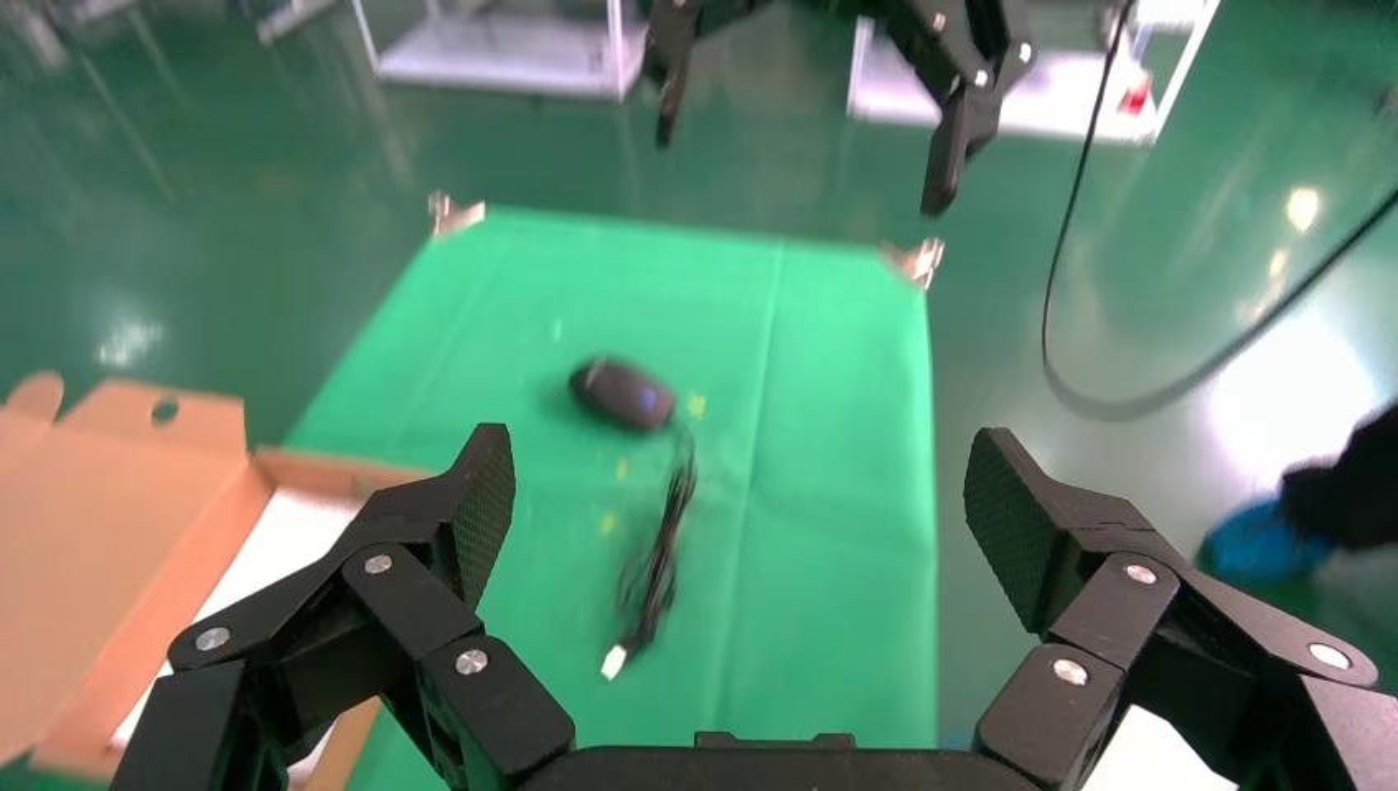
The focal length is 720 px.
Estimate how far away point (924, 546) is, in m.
0.612
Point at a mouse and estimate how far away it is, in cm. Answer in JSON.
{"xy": [619, 391], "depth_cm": 68.7}
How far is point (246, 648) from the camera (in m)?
0.092
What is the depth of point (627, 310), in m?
0.826
